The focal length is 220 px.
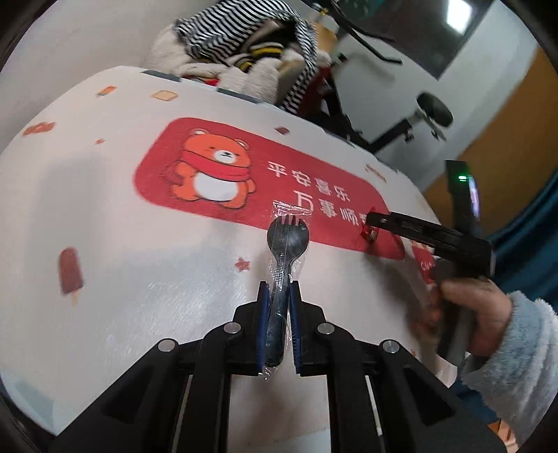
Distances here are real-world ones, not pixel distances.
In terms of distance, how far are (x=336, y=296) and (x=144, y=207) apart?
189 mm

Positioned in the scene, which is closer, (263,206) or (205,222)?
(205,222)

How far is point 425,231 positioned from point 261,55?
25.46 inches

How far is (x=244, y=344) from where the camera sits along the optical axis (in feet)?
0.230

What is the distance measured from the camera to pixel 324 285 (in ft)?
0.632

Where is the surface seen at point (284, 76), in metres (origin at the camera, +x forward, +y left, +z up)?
(0.483, -0.018, 0.433)

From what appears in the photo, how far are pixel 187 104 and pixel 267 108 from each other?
185 millimetres

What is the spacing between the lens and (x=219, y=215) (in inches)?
7.36

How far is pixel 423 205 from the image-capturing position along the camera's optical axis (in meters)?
0.514

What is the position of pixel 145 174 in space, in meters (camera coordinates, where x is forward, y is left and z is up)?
(0.174, 0.128, 0.056)

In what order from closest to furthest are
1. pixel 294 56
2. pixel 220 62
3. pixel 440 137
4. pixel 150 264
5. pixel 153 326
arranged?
pixel 153 326
pixel 150 264
pixel 294 56
pixel 220 62
pixel 440 137

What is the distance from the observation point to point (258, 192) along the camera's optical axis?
228 mm

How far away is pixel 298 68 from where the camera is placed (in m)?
0.490

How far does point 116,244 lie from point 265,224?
13.5 cm

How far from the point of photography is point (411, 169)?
1062 mm

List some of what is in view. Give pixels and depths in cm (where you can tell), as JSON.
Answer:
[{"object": "red wrapper", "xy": [369, 233], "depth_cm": 26.8}, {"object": "clear wrapper", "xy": [285, 240]}, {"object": "white printed table", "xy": [139, 271], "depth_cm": 12.7}, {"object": "black exercise machine", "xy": [390, 136], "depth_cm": 84.0}]

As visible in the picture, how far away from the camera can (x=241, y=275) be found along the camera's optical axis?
0.163m

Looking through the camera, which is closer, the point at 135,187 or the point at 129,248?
the point at 129,248
